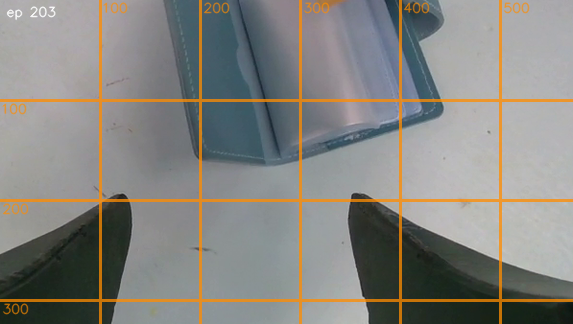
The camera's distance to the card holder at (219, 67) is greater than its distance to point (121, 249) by 5.0 cm.
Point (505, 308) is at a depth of 6.5 cm.
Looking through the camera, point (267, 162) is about 21.1 cm away.
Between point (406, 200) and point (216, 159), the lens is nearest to point (216, 159).
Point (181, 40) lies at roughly 15.8 cm from the camera.
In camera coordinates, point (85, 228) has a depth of 10.4 cm.
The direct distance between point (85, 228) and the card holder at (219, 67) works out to 10.2 cm.
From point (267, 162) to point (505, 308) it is 15.3 cm.
